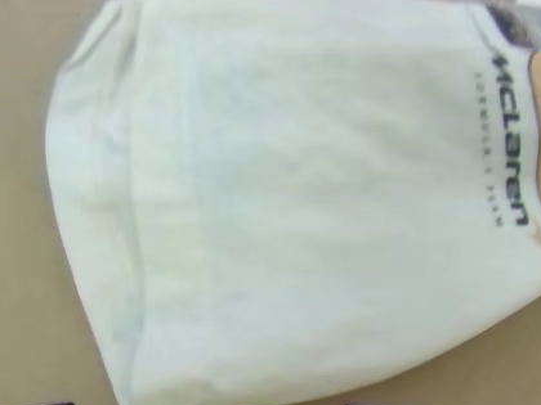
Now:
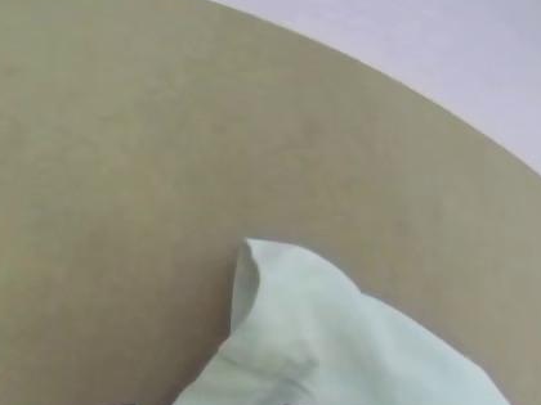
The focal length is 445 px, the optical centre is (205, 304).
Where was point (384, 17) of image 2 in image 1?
out of view
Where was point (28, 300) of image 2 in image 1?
out of view
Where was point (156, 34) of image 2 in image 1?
out of view
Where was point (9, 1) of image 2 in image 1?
out of view
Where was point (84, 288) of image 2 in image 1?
out of view
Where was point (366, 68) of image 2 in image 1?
out of view
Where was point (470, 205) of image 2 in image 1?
out of view
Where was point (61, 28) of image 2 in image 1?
out of view
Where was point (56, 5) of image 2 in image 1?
out of view
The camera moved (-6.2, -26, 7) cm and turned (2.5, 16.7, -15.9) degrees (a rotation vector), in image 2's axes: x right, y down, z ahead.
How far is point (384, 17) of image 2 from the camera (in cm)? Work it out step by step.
In image 1: out of view, so can't triangulate
Estimated depth ≈ 24.9 cm
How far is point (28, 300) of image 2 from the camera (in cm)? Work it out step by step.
In image 1: out of view, so can't triangulate
Estimated depth ≈ 14.5 cm
